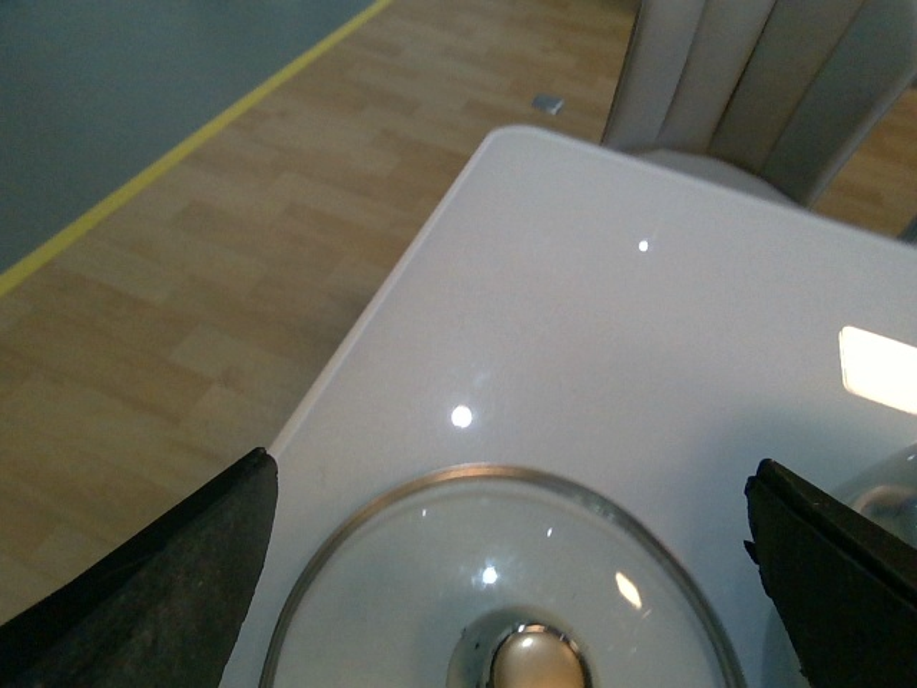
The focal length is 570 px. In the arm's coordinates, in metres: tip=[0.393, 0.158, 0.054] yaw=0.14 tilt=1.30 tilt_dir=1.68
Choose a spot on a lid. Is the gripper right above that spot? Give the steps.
Lid: pixel (479, 572)
Spot straight below the gripper: below the image
Error right in the image: about 0.034 m
Error up in the image: about 0.079 m
Image right, in the arm's axes = (cos(yaw), sin(yaw)) = (cos(0.14), sin(0.14)) = (0.990, 0.140)
Image up, in the arm's axes = (-sin(yaw), cos(yaw)) = (-0.140, 0.990)
Move = error right * image right + error up * image up = 0.034 * (0.990, 0.140) + 0.079 * (-0.140, 0.990) = (0.023, 0.083) m
Target = tip + move = (0.393, 0.158) + (0.023, 0.083) = (0.416, 0.241) m
Length of the move = sqrt(0.023^2 + 0.083^2) = 0.086 m
Lined up (within 0.02 m)? 0.086 >= 0.02, so no
